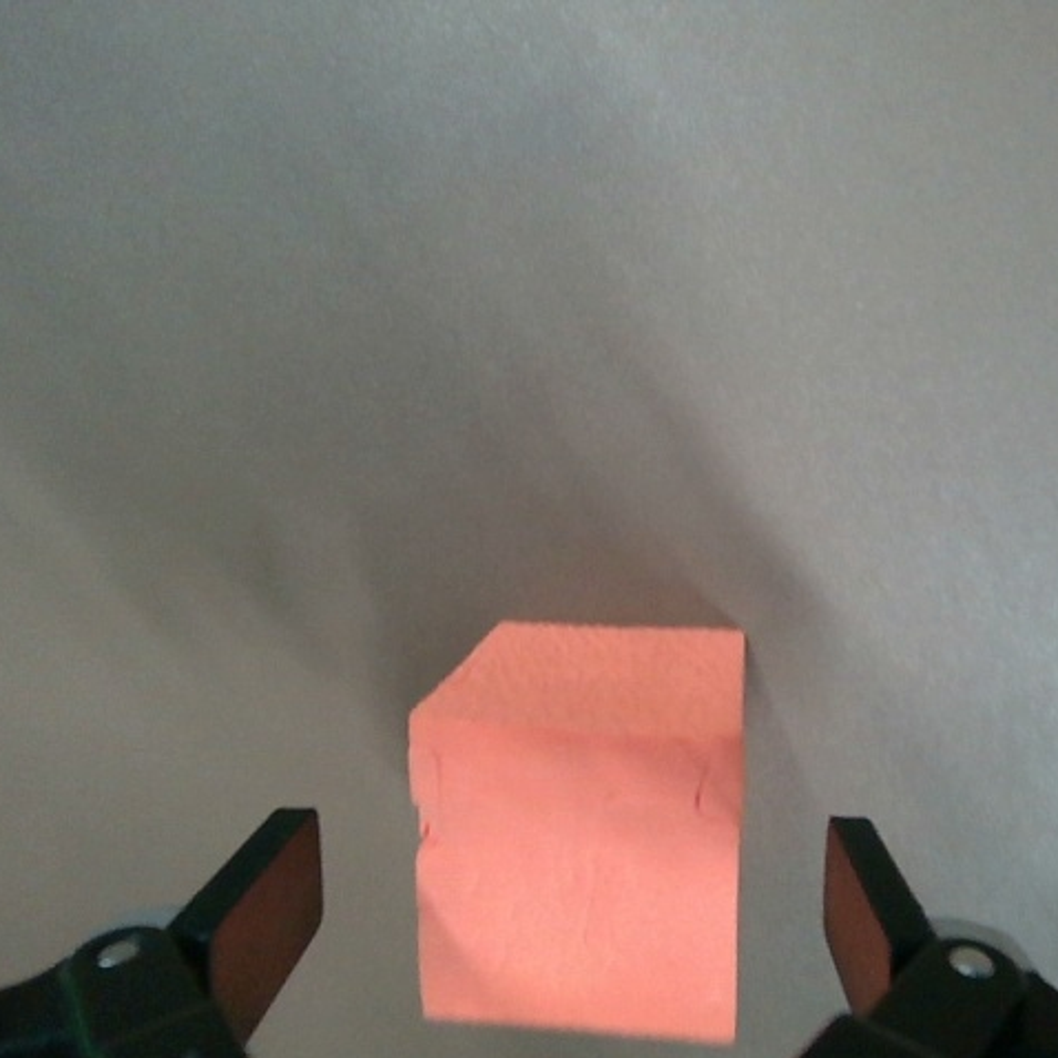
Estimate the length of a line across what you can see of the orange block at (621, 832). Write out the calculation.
Physical size ≈ 5.6 cm
Opposite edges: (420, 826), (739, 836)
Apparent size = √((739 - 420)² + (836 - 826)²) = 319 px
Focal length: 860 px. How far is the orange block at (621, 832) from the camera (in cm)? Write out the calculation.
Depth = focal length · physical size / apparent size = 860 · 5.6 / 319 = 15.1 cm
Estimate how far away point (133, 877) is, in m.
0.228
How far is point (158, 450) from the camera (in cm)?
20.8
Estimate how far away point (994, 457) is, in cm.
18.3
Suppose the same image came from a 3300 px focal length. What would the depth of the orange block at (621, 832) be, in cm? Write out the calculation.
Depth = focal length · physical size / apparent size = 3300 · 5.6 / 319 = 57.9 cm
